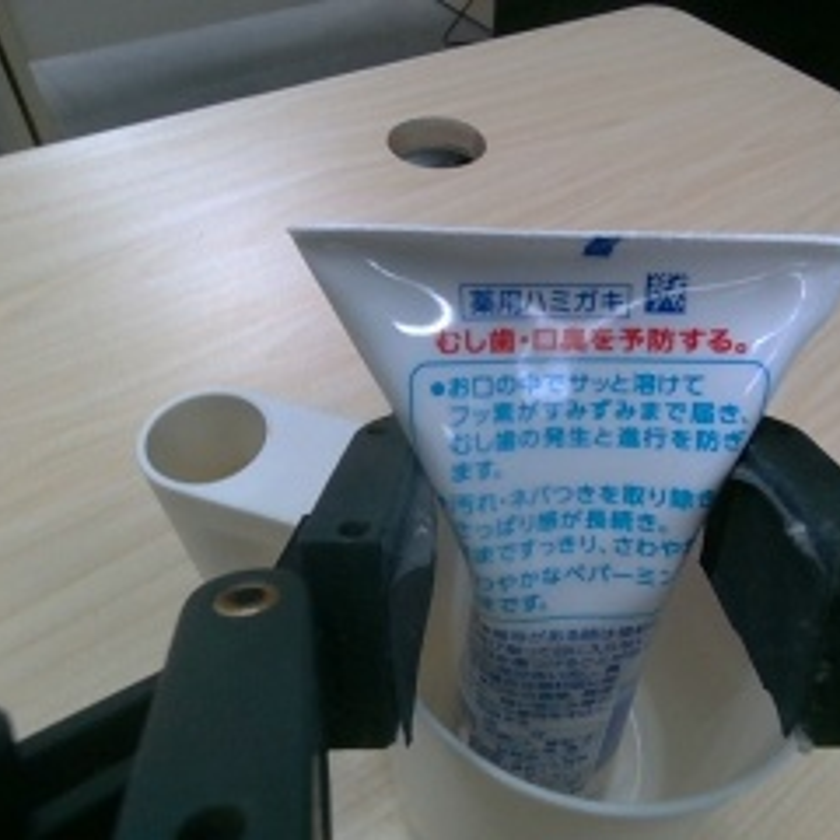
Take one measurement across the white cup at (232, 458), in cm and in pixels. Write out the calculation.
Physical size ≈ 2.9 cm
Edges: (185, 544), (267, 398)
Apparent size = √((267 − 185)² + (544 − 398)²) = 167 px
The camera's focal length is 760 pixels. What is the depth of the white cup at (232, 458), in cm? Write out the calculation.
Distance = focal length × physical size / apparent size = 760 × 2.9 / 167 = 13.2 cm
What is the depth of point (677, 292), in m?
0.082
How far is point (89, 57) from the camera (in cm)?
147.9
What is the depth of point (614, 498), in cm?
8.5
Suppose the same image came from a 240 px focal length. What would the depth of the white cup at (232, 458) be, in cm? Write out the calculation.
Distance = focal length × physical size / apparent size = 240 × 2.9 / 167 = 4.2 cm
